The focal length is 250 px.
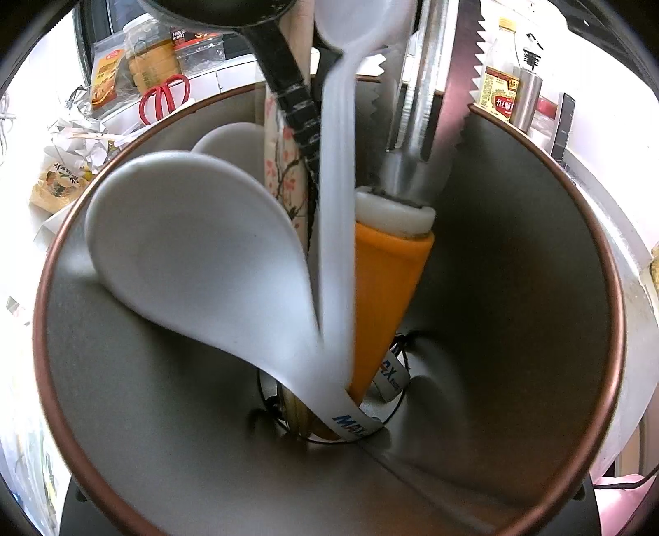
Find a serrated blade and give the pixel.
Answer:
(456, 103)

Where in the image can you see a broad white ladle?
[185, 246]

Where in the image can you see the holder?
(534, 288)

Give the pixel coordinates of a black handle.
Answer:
(283,81)

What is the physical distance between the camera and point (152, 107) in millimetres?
244
